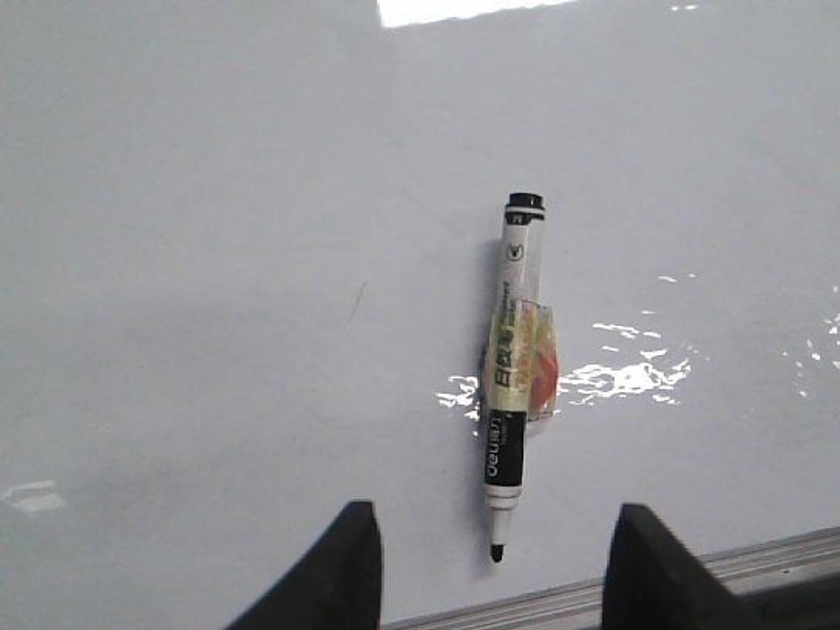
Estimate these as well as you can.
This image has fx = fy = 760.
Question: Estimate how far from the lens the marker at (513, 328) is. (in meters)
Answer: 0.276 meters

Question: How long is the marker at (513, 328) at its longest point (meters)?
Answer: 0.135 meters

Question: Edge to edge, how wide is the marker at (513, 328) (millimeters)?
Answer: 15 millimeters

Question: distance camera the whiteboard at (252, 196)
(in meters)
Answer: 0.291 meters

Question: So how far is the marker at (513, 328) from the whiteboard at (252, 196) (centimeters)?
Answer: 11.2 centimeters

